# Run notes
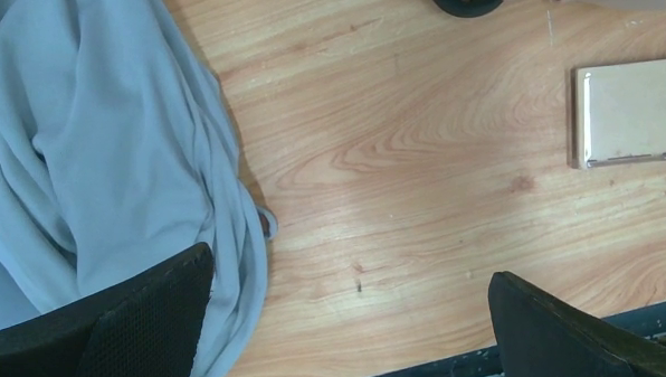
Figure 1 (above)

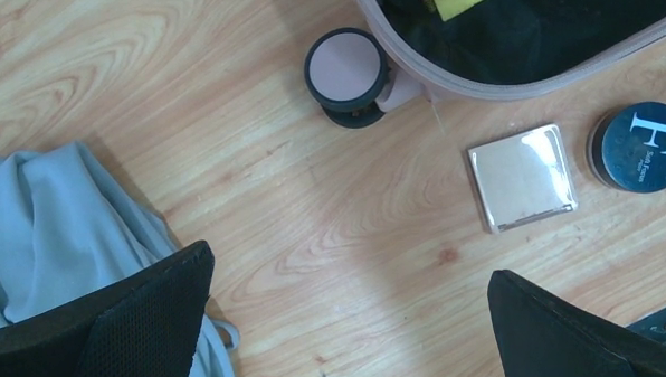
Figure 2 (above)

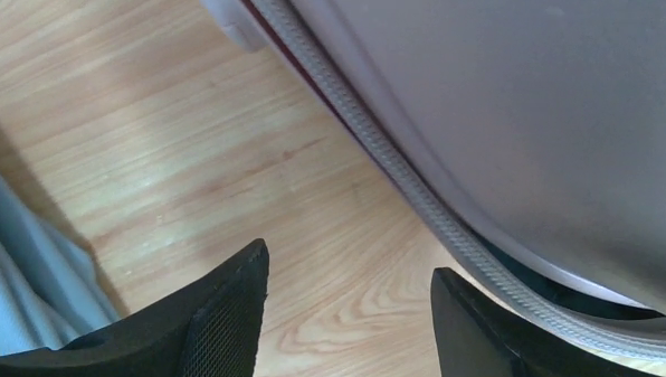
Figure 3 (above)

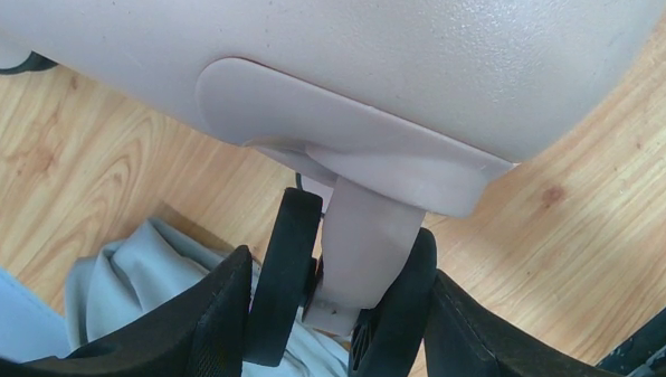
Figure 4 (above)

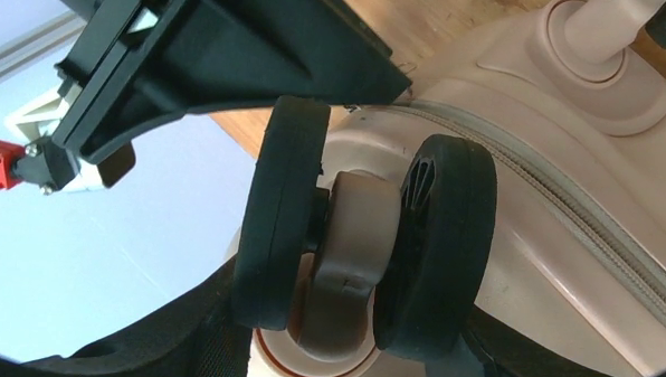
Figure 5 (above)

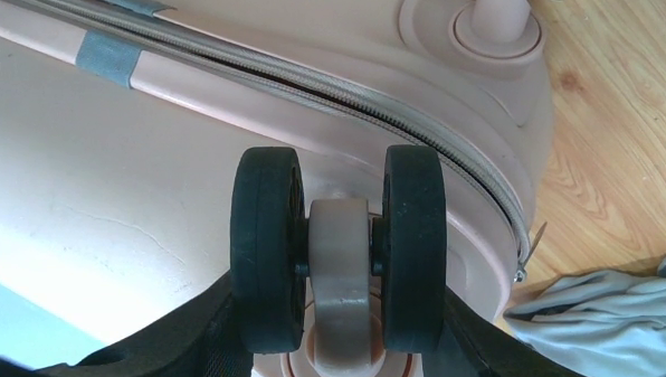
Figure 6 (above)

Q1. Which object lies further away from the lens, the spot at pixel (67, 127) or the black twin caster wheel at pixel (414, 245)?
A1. the spot at pixel (67, 127)

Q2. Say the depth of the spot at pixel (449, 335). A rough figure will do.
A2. 4 in

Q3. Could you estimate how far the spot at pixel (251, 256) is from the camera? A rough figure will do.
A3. 4 in

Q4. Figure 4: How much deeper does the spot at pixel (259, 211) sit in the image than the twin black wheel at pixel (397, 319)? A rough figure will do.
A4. 10 in

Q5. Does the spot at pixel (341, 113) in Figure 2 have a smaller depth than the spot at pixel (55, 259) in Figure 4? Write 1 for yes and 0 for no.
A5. 1

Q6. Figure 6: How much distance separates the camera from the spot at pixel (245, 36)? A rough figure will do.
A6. 9 in

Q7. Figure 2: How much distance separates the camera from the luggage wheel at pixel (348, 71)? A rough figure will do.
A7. 12 in

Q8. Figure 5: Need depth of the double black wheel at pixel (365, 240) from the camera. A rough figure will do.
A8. 4 in

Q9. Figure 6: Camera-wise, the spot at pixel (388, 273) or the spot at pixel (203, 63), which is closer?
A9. the spot at pixel (388, 273)

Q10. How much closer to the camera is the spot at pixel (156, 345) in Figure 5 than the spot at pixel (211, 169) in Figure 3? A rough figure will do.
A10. 6 in

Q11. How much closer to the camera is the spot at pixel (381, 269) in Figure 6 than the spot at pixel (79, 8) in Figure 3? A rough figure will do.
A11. 4 in

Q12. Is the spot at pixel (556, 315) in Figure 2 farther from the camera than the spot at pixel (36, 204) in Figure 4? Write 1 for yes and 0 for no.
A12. 0

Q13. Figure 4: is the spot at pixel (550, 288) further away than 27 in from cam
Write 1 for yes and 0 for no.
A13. 0

